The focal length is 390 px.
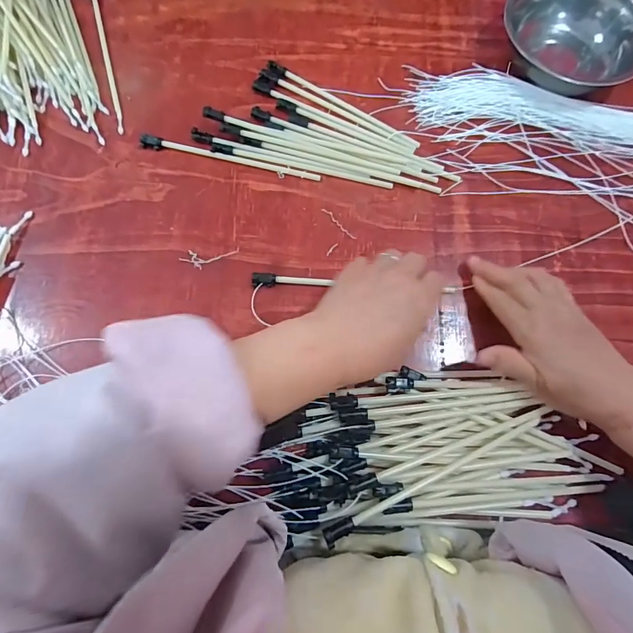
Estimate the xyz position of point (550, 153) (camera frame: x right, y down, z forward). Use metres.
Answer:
(0.262, -0.184, 0.419)

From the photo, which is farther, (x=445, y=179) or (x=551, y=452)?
(x=445, y=179)

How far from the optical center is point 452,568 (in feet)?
0.822

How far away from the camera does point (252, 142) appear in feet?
1.372

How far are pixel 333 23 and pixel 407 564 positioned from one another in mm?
571

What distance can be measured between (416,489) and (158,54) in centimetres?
54.7

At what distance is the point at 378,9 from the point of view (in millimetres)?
474

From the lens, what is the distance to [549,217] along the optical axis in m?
0.409

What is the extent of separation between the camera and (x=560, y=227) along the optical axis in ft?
1.328

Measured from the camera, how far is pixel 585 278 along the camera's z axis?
0.386 m

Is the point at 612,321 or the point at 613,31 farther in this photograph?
the point at 613,31

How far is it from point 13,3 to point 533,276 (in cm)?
62.1

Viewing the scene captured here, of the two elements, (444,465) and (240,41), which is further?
(240,41)

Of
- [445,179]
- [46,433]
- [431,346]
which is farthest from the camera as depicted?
[445,179]

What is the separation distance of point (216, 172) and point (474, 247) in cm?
28.5

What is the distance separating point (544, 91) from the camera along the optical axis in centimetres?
42.9

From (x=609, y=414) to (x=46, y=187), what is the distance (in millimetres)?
565

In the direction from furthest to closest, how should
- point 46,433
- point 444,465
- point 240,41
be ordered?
point 240,41 > point 444,465 > point 46,433

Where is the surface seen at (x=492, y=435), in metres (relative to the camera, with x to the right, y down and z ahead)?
(0.150, 0.099, 0.332)

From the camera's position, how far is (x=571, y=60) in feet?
1.485

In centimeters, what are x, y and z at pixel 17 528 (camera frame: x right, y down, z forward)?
(-12.9, 9.0, 17.6)

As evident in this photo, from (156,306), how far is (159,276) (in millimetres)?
31

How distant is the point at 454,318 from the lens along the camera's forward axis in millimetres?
380
